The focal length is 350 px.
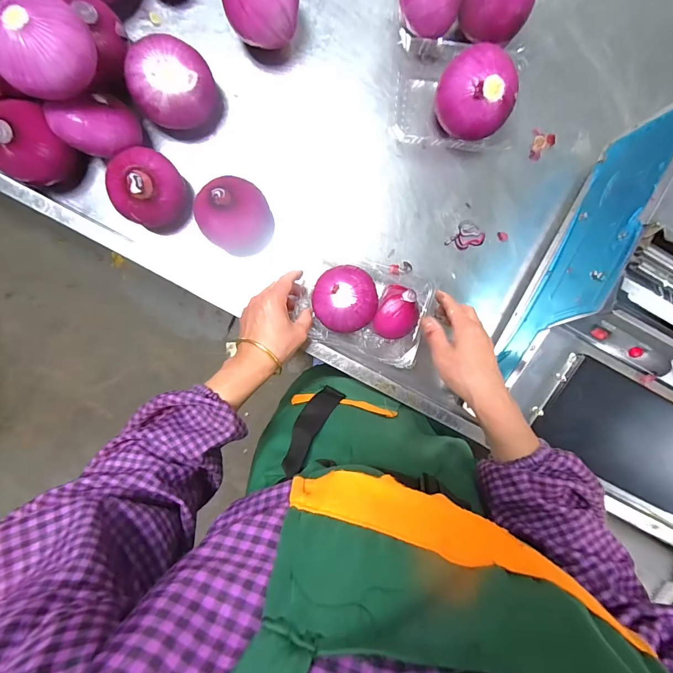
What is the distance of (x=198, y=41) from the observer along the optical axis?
18.84 inches

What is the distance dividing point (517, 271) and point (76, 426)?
1497 millimetres

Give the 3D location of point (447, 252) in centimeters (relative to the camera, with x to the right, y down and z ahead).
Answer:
(16.3, -12.4, 51.9)

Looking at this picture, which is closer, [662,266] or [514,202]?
[662,266]

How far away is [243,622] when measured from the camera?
0.152m

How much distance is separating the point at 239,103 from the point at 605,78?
529 millimetres

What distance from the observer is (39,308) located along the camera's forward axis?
4.218 ft

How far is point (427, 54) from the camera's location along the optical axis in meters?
0.479

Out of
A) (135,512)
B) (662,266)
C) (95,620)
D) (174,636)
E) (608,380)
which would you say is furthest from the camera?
(608,380)

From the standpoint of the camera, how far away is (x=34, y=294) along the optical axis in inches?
49.96

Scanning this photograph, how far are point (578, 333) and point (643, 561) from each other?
0.836 metres

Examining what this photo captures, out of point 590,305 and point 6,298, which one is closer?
point 590,305

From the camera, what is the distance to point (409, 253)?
0.523m

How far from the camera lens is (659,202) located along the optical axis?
0.361m

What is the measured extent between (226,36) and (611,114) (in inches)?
22.08

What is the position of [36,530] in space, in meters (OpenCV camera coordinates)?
(-0.204, 0.132, 0.240)

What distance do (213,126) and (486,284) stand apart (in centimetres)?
45.1

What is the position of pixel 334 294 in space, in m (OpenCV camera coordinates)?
(-0.003, -0.054, 0.451)

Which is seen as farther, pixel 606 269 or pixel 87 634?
pixel 606 269

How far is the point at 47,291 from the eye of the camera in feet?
4.216

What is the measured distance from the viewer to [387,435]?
0.388 m

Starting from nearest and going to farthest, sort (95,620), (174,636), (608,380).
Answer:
(174,636)
(95,620)
(608,380)

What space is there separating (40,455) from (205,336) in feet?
2.536
